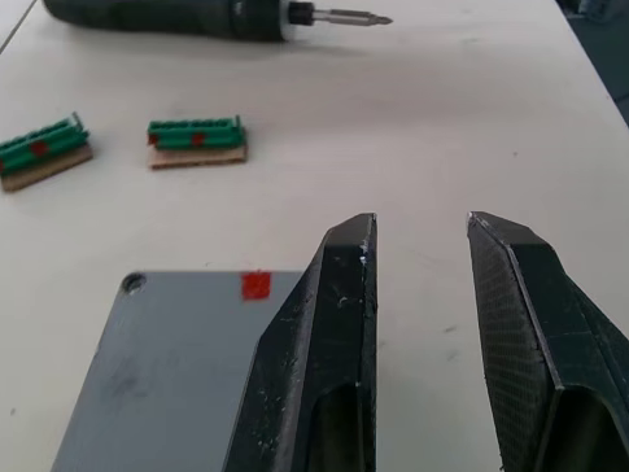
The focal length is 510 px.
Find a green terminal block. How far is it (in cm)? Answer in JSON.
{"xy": [225, 131], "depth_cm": 26.2}
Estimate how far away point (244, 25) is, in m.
0.321
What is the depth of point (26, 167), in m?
0.254
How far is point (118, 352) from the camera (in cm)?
14.4
